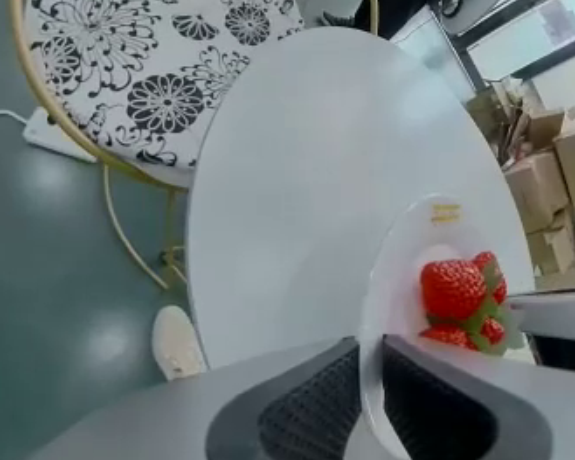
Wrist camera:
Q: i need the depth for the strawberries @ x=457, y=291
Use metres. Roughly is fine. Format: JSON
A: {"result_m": 0.12}
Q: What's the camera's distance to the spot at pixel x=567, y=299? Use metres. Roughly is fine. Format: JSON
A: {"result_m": 0.12}
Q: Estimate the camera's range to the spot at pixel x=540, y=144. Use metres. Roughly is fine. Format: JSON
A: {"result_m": 1.74}
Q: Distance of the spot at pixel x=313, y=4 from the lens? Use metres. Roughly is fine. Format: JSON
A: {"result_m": 1.40}
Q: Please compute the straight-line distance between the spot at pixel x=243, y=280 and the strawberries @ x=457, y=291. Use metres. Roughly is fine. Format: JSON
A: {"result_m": 0.11}
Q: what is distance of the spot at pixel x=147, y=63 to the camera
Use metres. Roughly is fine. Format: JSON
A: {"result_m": 0.28}
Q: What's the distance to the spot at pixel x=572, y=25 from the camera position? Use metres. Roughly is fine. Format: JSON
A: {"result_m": 1.32}
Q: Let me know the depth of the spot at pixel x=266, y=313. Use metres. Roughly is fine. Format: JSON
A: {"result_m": 0.12}
